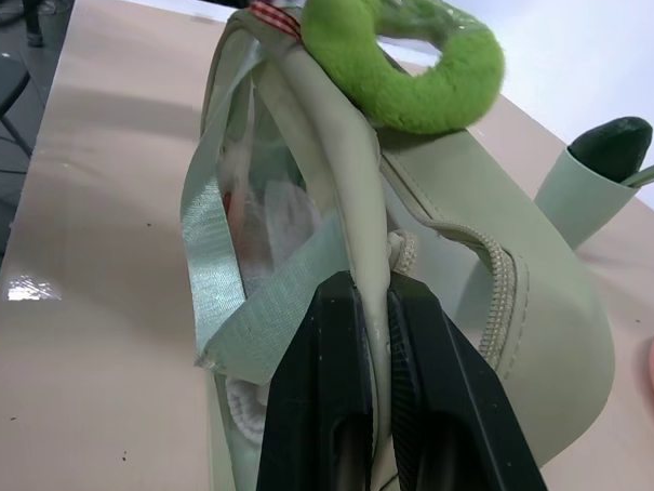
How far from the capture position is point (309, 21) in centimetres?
13.3

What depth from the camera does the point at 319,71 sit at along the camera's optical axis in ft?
0.430

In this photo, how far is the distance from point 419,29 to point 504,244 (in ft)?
0.272

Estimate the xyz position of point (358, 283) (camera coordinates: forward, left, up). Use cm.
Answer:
(8.6, -0.6, -0.8)

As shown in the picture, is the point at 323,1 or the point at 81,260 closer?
the point at 323,1

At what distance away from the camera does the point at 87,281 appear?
0.242 metres

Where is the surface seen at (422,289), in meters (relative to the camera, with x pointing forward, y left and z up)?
(0.083, -0.018, -0.008)

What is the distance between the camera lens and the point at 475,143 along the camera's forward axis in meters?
0.137

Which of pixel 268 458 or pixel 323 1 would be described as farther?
pixel 323 1

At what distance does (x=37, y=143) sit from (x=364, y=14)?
0.305m

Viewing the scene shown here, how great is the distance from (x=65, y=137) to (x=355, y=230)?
0.337 meters

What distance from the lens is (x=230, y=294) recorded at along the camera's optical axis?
18.3cm

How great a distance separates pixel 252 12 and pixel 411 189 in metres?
0.102

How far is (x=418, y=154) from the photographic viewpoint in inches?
5.34

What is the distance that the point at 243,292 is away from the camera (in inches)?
7.21

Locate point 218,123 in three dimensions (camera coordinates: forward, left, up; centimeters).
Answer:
(20.3, 5.2, 5.9)

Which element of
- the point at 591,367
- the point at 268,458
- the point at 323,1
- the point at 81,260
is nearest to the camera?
the point at 268,458

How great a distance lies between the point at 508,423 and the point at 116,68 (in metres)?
0.514

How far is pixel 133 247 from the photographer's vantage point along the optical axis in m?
0.271

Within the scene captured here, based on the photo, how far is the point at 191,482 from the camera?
0.180m

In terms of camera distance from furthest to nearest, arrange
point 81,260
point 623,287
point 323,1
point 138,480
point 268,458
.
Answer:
point 623,287 > point 81,260 > point 138,480 > point 323,1 > point 268,458

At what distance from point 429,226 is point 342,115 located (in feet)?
0.128

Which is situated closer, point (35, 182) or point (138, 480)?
point (138, 480)
